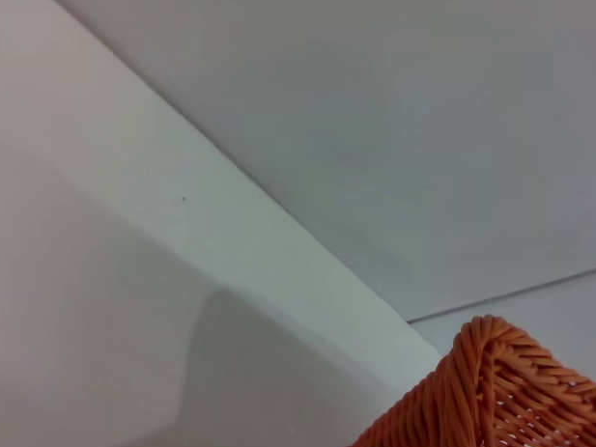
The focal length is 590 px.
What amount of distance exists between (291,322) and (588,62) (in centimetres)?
19.4

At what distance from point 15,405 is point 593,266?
348 millimetres

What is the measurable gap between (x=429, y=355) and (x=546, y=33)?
29.8cm

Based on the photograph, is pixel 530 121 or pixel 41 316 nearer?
pixel 41 316

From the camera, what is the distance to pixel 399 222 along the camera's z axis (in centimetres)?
36.5

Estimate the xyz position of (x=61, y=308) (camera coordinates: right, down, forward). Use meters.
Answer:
(-0.082, 0.030, 0.206)

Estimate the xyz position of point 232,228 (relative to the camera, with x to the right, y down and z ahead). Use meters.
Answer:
(-0.035, 0.003, 0.312)

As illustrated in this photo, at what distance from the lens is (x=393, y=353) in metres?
0.43

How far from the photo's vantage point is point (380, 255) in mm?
394

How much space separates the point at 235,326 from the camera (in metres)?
0.28

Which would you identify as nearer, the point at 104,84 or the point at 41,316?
the point at 41,316

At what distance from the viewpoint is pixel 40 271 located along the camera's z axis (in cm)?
20.4

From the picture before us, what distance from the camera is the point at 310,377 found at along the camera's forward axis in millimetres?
323

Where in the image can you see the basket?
[492,386]

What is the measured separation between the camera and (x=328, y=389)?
0.33 metres

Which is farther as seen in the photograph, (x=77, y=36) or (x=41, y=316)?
(x=77, y=36)

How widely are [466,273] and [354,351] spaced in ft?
0.32

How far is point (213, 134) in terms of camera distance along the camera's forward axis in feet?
1.04
